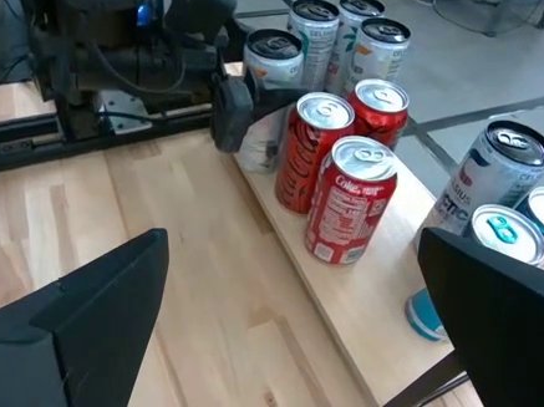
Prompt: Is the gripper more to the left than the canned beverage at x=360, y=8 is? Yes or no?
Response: yes

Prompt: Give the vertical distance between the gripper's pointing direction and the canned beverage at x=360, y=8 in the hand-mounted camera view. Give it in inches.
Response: up 3.0

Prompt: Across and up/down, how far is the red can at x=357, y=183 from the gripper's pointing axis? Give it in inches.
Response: right 2.5 and down 2.4

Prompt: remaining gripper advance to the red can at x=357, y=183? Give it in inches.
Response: 8.1

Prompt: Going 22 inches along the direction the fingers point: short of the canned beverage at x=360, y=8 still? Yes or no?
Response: no

